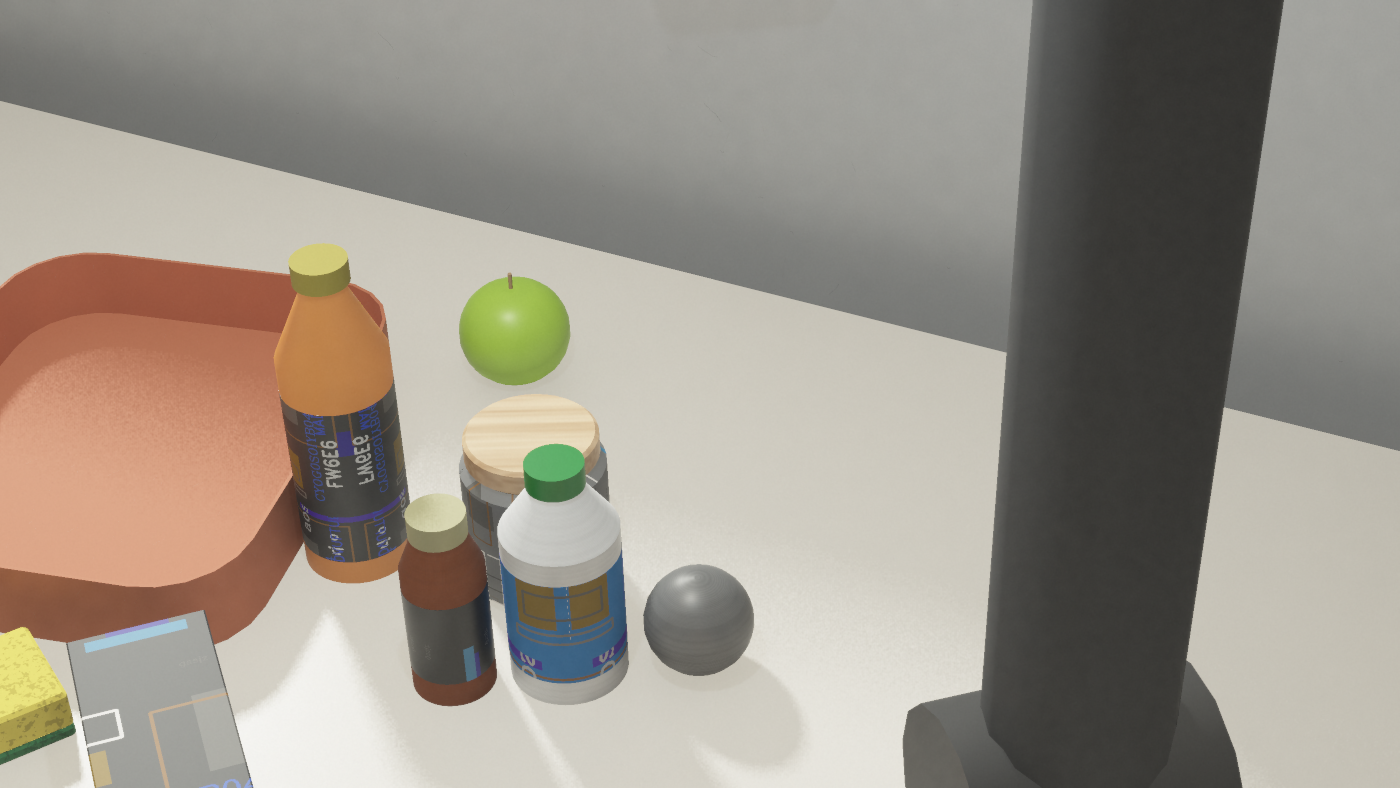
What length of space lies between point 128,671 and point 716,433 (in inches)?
15.46

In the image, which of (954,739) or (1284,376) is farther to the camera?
(1284,376)

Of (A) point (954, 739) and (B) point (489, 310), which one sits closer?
(A) point (954, 739)

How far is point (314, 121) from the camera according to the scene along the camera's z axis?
167.1cm

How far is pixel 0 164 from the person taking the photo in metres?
1.635

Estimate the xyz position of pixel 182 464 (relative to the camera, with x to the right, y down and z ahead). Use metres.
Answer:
(-0.300, 0.041, 1.343)

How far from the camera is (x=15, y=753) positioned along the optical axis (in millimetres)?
1153

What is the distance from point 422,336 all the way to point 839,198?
0.282m

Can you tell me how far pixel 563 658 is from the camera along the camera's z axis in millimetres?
1158

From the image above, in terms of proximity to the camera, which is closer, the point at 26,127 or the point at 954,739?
the point at 954,739

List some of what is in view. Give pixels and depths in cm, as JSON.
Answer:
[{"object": "ball", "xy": [698, 620], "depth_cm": 115.6}, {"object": "tray", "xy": [143, 444], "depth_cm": 136.0}]

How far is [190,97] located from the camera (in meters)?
1.715

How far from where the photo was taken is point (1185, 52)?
28.33 inches

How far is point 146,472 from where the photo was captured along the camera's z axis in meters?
1.338

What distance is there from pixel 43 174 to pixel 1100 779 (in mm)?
986

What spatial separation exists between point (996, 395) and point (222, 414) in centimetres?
46.1

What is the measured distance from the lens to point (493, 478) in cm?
118.4

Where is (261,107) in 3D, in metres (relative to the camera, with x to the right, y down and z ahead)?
(-0.319, -0.209, 1.688)
